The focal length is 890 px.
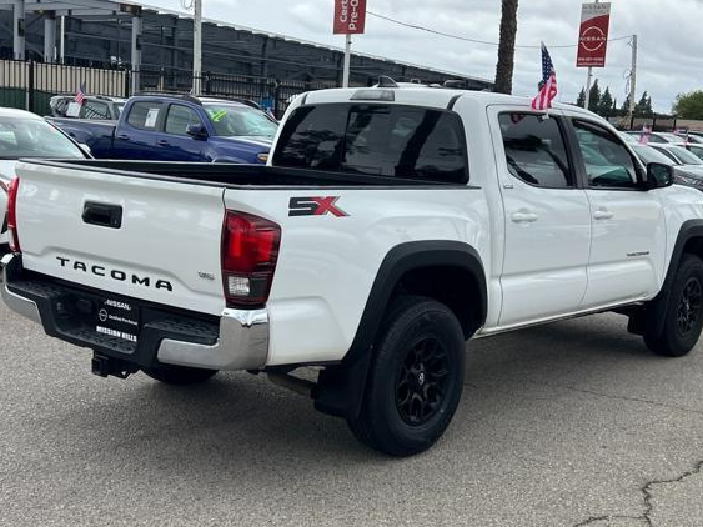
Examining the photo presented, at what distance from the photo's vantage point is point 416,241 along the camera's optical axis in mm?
4394

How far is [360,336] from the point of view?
4169mm

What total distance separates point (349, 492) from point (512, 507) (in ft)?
2.48

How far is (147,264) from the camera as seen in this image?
4051 mm

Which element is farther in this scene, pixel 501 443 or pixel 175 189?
pixel 501 443

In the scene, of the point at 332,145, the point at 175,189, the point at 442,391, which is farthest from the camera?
the point at 332,145

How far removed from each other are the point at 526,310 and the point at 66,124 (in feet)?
44.5

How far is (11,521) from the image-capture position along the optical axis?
3.71 metres

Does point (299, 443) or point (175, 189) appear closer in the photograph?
point (175, 189)

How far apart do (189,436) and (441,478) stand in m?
1.39

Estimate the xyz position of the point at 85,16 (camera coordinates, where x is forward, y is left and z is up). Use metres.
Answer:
(37.16, 11.06, 10.26)

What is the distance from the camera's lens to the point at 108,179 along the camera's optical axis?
4.16m

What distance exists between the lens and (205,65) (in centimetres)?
4914

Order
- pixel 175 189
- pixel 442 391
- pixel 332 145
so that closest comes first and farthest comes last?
1. pixel 175 189
2. pixel 442 391
3. pixel 332 145

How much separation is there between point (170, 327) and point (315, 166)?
6.85ft

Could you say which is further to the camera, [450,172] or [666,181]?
[666,181]

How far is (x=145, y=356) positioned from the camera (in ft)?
13.2

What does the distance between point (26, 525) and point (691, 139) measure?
3527cm

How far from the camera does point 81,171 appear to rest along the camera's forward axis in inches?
170

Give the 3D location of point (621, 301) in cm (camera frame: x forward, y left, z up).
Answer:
(623, -190, -27)

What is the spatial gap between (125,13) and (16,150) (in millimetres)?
23088

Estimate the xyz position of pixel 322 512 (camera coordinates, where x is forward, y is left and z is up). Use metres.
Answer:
(3.93, 0.13, -1.10)

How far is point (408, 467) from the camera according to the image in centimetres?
449
